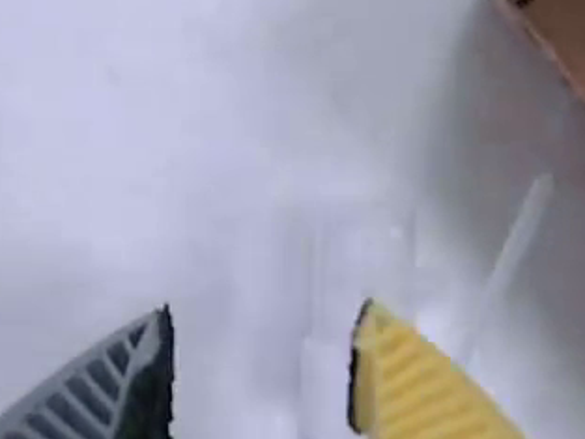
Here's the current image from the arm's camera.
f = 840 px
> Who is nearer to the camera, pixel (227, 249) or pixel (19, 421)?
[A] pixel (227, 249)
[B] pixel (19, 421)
B
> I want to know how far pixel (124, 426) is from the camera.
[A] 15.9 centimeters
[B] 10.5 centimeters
B
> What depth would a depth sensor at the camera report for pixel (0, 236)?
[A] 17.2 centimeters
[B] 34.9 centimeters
A
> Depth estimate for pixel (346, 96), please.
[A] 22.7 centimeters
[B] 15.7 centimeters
B
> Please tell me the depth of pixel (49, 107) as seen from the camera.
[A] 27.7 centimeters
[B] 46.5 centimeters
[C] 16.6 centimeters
C
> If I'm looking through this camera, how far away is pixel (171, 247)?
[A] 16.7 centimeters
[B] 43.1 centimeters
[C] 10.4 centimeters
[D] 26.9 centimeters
A
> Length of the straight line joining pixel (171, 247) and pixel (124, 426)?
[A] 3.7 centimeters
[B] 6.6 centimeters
B
